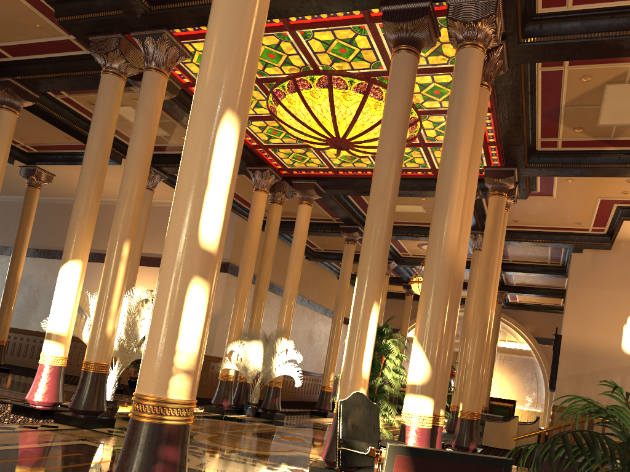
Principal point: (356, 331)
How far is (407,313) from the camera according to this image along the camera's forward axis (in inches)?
948

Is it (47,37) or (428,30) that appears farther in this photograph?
(47,37)

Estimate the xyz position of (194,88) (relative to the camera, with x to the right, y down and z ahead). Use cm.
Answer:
(-313, -458, 1007)

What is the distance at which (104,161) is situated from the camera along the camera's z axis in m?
8.29

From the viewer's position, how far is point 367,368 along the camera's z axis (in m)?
6.38

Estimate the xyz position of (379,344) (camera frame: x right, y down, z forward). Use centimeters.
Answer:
(29, 17, 686)

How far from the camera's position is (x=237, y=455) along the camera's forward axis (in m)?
6.99

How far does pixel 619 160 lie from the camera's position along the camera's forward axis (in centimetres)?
1018

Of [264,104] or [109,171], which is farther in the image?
[109,171]

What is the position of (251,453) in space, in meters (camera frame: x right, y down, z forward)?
(-1.43, 1.68, 7.36)

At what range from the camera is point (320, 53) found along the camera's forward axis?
8426 mm

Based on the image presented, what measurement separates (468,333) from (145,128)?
991cm

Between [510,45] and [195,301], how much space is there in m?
6.15

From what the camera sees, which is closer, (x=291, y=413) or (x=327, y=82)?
(x=327, y=82)

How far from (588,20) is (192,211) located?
6.21 metres

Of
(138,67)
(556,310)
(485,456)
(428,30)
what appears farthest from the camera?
(556,310)

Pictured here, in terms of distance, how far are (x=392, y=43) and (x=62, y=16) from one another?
516cm

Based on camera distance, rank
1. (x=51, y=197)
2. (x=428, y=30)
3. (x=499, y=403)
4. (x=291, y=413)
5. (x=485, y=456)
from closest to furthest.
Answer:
(x=485, y=456), (x=428, y=30), (x=291, y=413), (x=51, y=197), (x=499, y=403)

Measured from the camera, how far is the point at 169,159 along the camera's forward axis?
44.8 feet

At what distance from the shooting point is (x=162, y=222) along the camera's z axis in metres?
18.1

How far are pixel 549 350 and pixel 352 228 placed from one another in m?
14.5

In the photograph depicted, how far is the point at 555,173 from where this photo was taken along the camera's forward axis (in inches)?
426

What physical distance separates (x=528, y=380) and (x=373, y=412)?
75.8 ft
